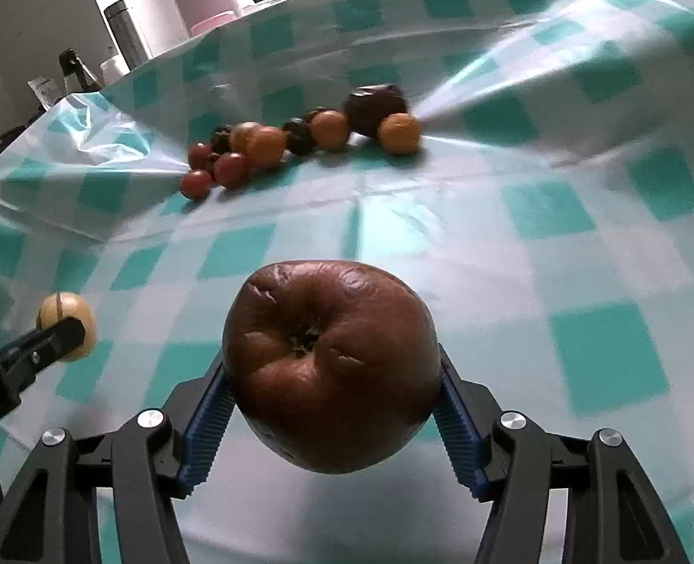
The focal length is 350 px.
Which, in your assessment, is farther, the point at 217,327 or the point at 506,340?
the point at 217,327

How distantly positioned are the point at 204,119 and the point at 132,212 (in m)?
0.15

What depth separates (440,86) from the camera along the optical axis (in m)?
0.33

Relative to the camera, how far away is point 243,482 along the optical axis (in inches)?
5.41

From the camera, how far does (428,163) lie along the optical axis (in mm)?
278

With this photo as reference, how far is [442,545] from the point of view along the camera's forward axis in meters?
0.10

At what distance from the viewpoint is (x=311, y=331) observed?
0.283ft

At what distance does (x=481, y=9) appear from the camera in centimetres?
30.7

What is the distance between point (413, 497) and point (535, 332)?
0.09m

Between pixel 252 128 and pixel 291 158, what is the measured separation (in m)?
0.06

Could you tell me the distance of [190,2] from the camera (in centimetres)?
47.9

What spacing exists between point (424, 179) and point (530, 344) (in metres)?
0.16

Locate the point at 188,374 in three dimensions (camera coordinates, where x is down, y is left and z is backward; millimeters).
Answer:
(56, 92, -188)

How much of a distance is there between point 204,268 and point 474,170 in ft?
0.74

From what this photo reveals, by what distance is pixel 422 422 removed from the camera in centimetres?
9.0

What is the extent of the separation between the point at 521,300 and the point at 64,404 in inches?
12.34

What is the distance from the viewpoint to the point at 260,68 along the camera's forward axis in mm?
371

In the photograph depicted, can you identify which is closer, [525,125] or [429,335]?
[429,335]

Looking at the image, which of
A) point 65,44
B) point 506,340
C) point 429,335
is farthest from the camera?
point 65,44

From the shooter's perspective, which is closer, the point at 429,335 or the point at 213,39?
the point at 429,335

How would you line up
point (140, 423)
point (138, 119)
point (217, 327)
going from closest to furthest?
point (140, 423) → point (217, 327) → point (138, 119)

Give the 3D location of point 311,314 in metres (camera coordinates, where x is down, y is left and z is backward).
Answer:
(0.008, 0.009, -0.086)

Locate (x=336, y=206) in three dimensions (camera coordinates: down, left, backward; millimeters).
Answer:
(-58, 8, -267)
